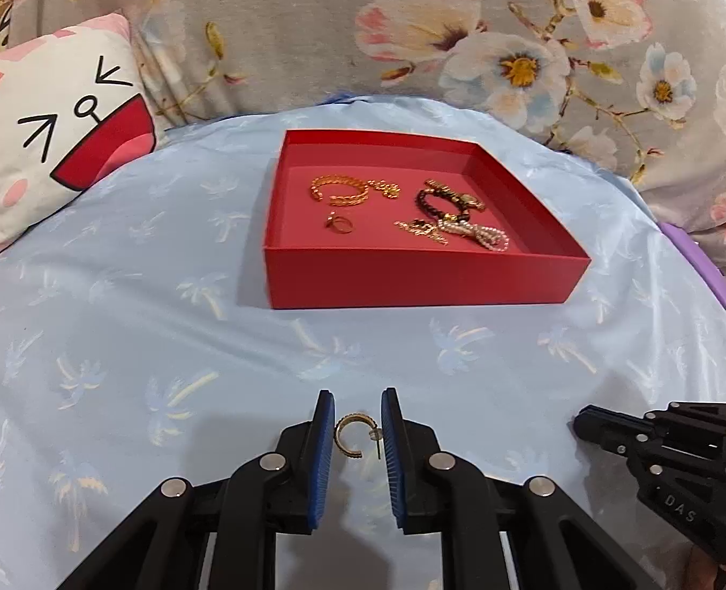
Measured from the camera, is pixel (489, 391) farther than the red tray seen at (425, 279)? no
Measured from the camera, is pixel (292, 235) farther than pixel (367, 445)? yes
Measured from the camera, is pixel (228, 85) farther than pixel (410, 284)? yes
Measured from the camera, is pixel (168, 306) farther than pixel (199, 91)? no
Between the red tray seen at (425, 279) and pixel (410, 284), what's the distance? Use metres. 0.010
Measure the straight-line distance from pixel (228, 85) to pixel (489, 391). Use metres. 0.561
